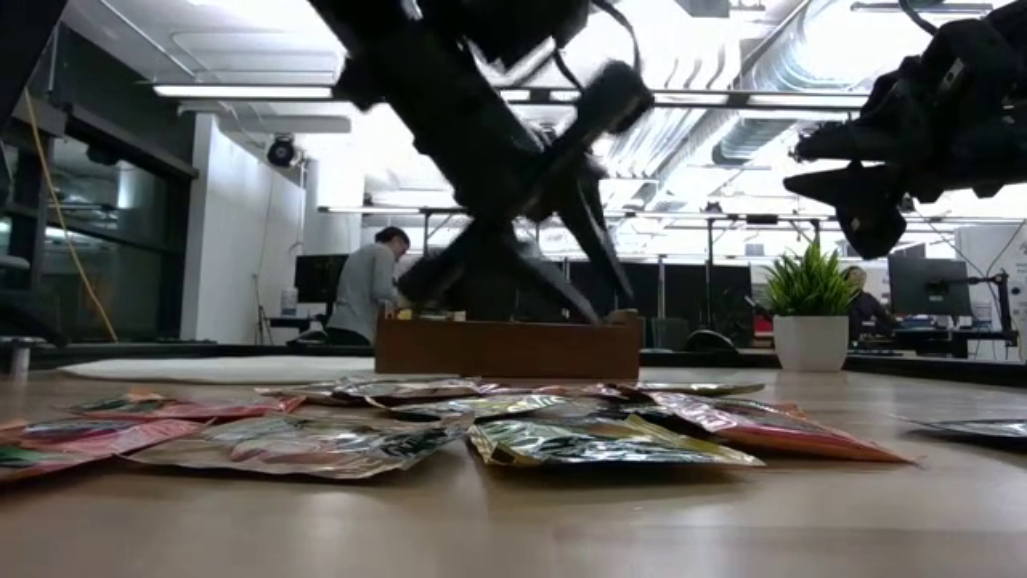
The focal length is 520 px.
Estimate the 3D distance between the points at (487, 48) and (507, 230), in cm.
11.0
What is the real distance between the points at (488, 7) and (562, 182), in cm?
11.7
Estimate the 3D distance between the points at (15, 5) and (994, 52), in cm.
64.2
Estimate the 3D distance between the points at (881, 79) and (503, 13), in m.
0.333
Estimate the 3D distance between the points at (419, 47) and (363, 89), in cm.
4.9
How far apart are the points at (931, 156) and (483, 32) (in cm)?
33.0
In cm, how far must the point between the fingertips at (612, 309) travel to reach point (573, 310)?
2.2
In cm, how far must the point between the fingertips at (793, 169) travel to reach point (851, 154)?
4.1
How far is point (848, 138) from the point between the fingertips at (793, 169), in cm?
4.1
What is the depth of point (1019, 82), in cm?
39.2
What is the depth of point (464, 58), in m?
0.308
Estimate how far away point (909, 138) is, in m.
0.359
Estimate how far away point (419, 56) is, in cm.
29.9
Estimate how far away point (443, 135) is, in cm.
29.4
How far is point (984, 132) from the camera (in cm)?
36.9
